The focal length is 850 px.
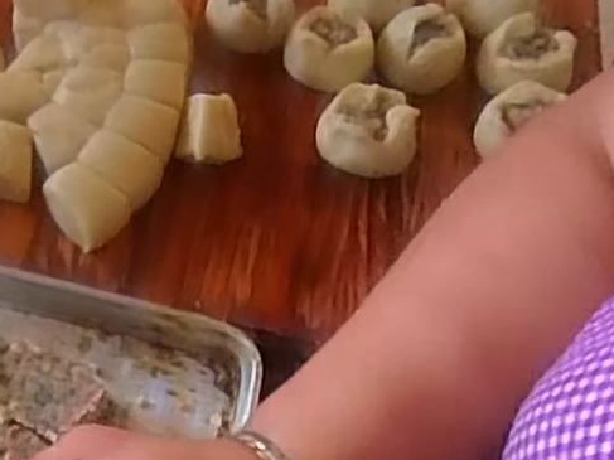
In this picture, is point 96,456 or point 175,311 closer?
point 96,456

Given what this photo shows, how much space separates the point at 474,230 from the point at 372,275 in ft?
1.14

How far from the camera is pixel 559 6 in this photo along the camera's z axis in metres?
1.00

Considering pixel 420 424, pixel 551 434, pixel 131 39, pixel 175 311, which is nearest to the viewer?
pixel 551 434

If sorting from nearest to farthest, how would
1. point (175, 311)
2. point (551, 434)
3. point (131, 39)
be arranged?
point (551, 434) < point (175, 311) < point (131, 39)

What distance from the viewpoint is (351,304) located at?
2.277ft

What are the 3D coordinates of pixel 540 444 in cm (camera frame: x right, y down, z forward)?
(7.3, 6.9, 30.1)

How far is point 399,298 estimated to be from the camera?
359 millimetres

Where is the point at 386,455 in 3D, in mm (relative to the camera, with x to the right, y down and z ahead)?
(28, 84, 336)

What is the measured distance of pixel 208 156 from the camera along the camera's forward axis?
0.69 metres

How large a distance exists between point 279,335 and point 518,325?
0.34 metres

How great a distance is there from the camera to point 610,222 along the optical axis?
1.154 feet

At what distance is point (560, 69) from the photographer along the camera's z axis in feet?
2.51

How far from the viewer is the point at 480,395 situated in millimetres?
337

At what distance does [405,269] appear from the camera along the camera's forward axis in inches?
14.56

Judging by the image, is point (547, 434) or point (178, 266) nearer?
point (547, 434)

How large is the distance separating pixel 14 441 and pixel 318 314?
24.9cm

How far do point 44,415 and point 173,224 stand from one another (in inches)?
7.56

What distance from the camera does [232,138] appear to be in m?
0.71

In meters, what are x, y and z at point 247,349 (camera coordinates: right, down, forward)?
(-0.046, 0.088, 0.642)

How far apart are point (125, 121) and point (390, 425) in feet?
1.37

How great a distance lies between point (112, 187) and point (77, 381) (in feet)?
0.51

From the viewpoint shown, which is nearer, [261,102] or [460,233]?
[460,233]
